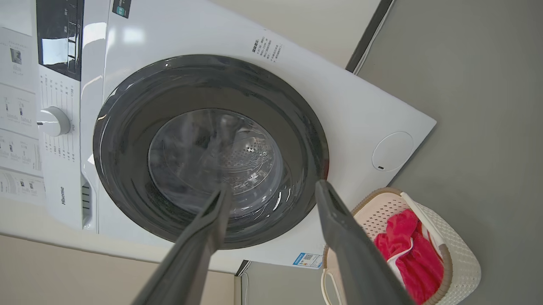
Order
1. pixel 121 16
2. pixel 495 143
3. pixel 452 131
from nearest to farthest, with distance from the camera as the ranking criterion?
pixel 121 16 → pixel 495 143 → pixel 452 131

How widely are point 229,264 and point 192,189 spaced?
112.6 cm

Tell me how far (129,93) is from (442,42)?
2.470 feet

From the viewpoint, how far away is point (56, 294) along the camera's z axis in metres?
0.993

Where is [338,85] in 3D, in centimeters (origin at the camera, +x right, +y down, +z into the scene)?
(13.4, -13.4, 41.4)

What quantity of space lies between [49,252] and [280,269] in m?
1.285

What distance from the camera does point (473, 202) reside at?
396 millimetres

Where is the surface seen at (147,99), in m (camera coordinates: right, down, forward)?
(-0.218, -0.095, 0.365)

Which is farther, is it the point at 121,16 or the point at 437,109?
the point at 437,109

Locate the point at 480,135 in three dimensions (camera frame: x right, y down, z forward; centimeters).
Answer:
(42.8, -3.7, 41.5)

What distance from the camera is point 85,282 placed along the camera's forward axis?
106.9 centimetres

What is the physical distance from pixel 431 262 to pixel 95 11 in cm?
72.9

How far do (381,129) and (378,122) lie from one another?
0.074ft

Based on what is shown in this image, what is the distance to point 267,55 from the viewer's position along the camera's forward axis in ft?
1.245

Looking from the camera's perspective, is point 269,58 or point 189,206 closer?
point 269,58

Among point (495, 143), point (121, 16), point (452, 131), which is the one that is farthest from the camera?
point (452, 131)

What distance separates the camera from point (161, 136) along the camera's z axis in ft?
1.432

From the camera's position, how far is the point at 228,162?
1.686 feet

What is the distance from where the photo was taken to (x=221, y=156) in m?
0.505

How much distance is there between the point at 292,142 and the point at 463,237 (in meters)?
0.381

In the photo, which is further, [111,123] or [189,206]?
[189,206]

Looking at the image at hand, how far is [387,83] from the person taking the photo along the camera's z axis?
0.693 metres

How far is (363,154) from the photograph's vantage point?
1.660 ft
